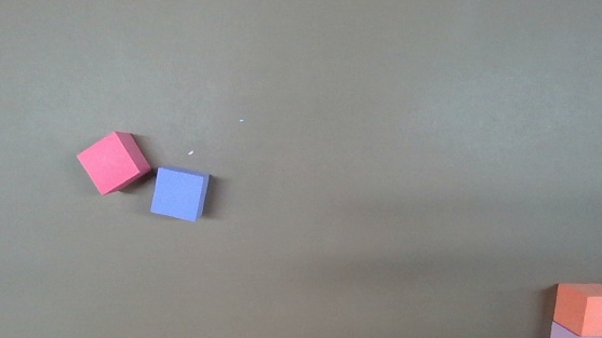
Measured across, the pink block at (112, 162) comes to 71 millimetres.
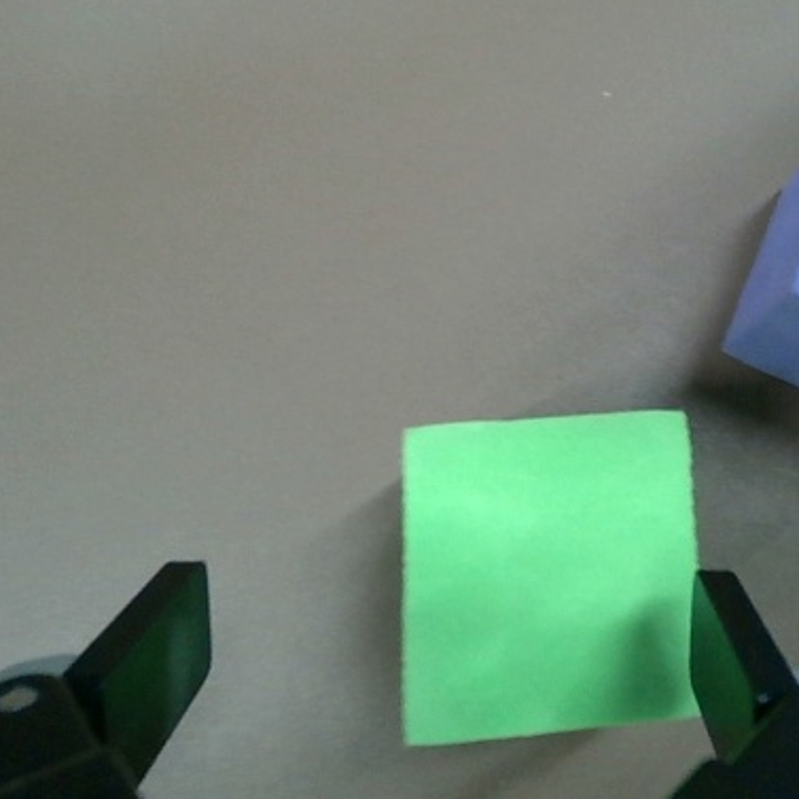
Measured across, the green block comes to 57 millimetres.
